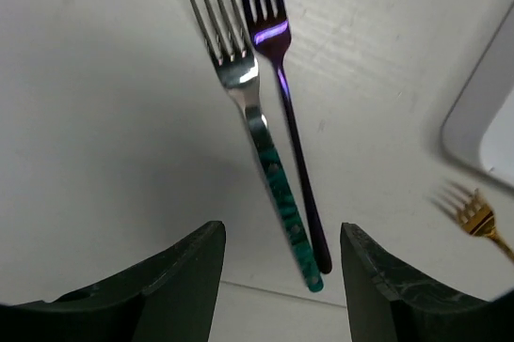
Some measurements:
does the iridescent purple fork located at (268, 28) fall within 0.06 m of gripper tips
Write 1 for yes and 0 for no. 0
Relative to the TCP, is the silver fork located at (237, 69) off to the right? Write 1 for yes and 0 for no. 0
Give me the side offset to the teal patterned handle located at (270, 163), measured from the fingertips. (in meters) Round it. 0.01 m left, more or less.
